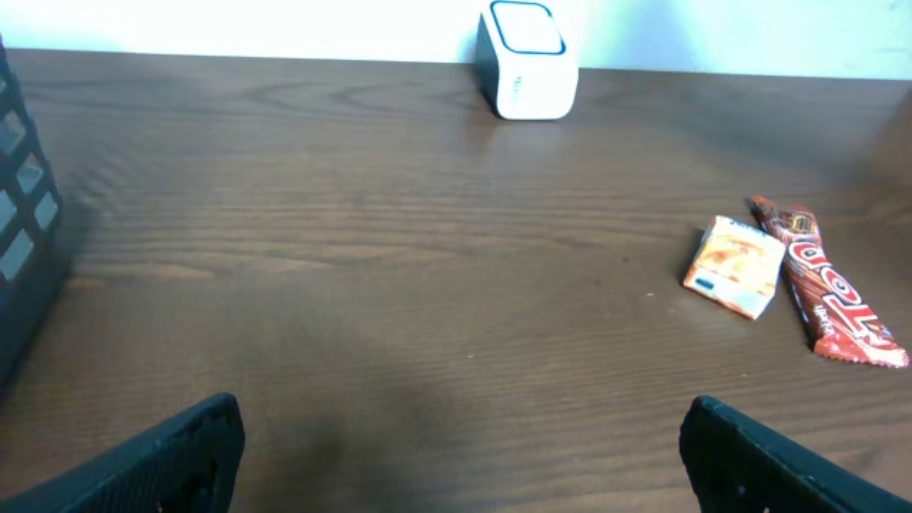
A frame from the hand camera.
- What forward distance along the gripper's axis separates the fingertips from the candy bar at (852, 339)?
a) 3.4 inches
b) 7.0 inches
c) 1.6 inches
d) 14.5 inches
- b
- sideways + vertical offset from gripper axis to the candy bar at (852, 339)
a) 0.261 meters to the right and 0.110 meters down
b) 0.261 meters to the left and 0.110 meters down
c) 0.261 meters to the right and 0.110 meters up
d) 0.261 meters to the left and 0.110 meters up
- a
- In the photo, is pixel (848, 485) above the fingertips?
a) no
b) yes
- a
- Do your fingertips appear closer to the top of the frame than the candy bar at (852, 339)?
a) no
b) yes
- a
